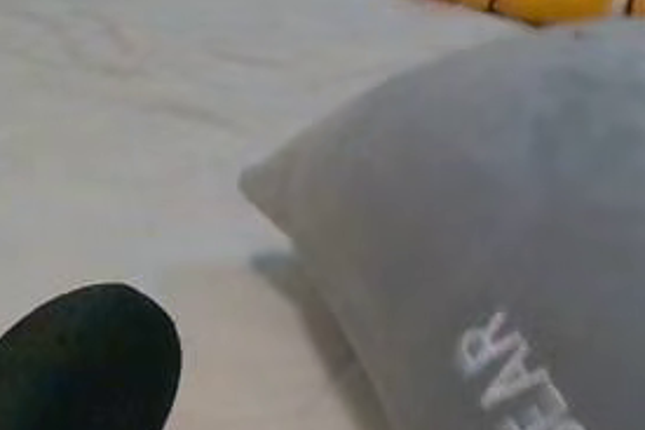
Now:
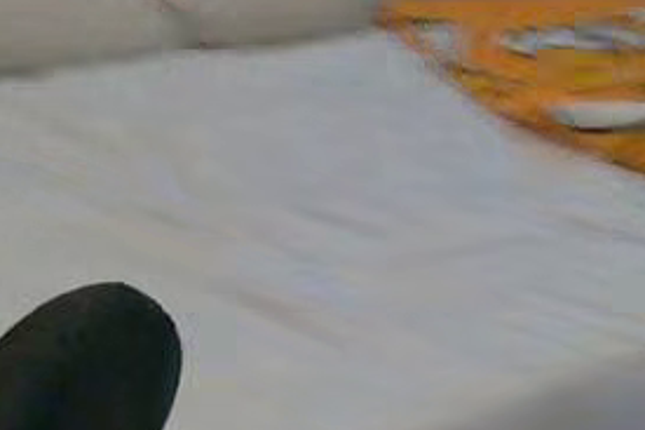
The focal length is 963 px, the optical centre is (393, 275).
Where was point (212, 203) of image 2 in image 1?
[145, 55]
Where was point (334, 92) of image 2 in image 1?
out of view
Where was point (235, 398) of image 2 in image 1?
[175, 172]
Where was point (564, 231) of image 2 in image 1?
[438, 58]
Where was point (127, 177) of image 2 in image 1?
[71, 42]
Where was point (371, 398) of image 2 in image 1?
hidden
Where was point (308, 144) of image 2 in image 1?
[225, 11]
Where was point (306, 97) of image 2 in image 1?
out of view
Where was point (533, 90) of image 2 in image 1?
out of view
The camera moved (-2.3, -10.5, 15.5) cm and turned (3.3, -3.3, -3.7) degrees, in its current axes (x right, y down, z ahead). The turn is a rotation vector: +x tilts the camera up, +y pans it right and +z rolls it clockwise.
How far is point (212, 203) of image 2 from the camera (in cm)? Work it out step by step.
In image 1: (145, 55)
Lens distortion: small
Corrected for the turn = (145, 55) rotated by (-3.3, 3.3, 3.7) degrees = (218, 102)
Disparity in y = 102 - 203 = -101 px
Pixels from centre = 102 - 275 = -173 px
Depth = (focal length · move down - pixels from centre · move ahead) / disparity = (963 · (-10.5) - (-173) · 15.5) / (-101) = (-10111.5 - (-2681.5)) / (-101) = -7430 / (-101) = 73.6 cm
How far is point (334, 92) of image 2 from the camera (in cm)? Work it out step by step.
In image 1: out of view, so can't triangulate
Estimated depth ≈ 94.0 cm
